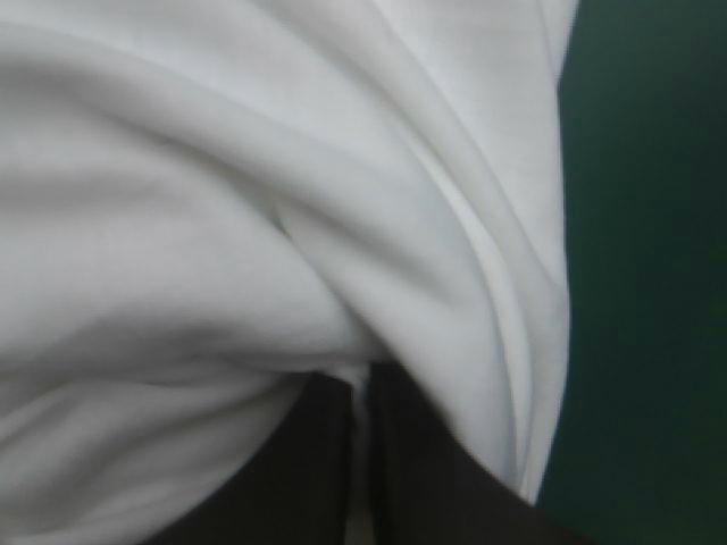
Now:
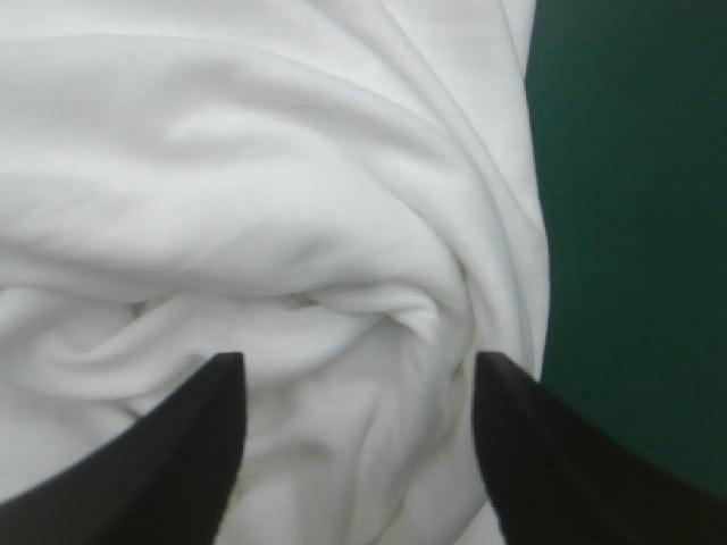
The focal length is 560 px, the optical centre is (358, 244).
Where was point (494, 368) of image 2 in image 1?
on the gripper
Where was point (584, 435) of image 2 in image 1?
on the gripper
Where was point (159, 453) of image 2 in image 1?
on the gripper
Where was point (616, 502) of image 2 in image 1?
on the gripper
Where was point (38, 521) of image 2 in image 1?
on the gripper
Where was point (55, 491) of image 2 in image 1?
on the gripper
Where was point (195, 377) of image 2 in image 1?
on the gripper
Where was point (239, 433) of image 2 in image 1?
on the gripper
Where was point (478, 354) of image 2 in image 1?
on the gripper
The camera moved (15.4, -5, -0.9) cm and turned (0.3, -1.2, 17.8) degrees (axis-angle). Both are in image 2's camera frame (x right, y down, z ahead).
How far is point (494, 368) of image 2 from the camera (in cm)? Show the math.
Same point in image 1: it moves with the camera, so can't triangulate
Estimated depth ≈ 10.6 cm
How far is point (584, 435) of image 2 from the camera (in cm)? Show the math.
Same point in image 1: it moves with the camera, so can't triangulate
Estimated depth ≈ 8.4 cm
